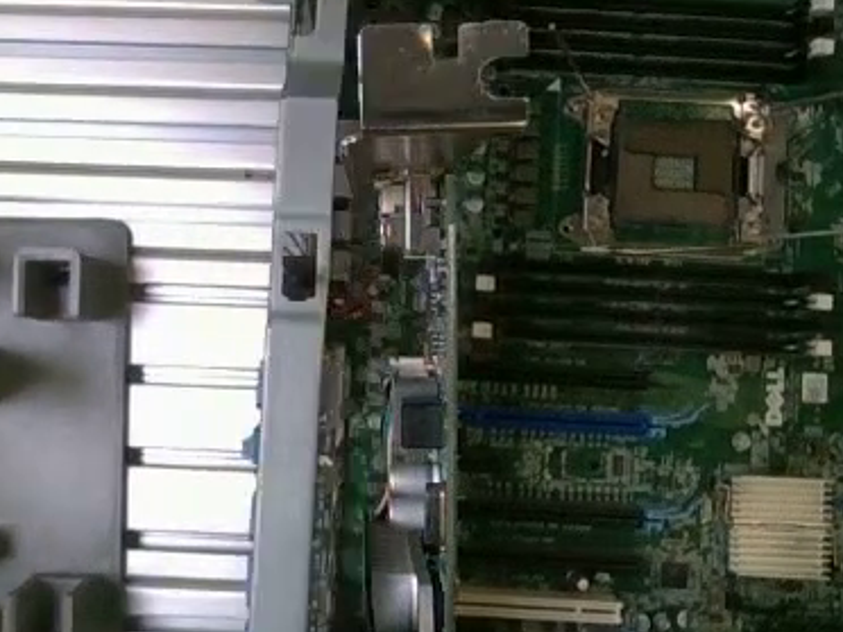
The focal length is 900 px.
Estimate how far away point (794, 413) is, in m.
0.402
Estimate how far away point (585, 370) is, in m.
0.404
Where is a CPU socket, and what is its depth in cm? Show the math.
Location: (678, 166)
Edge pixels: (588, 169), (778, 169)
Apparent size = 778 - 588 = 190 px
Physical size ≈ 8.6 cm
Depth = focal length · physical size / apparent size = 900 · 8.6 / 190 = 40.7 cm
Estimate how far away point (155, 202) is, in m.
0.437
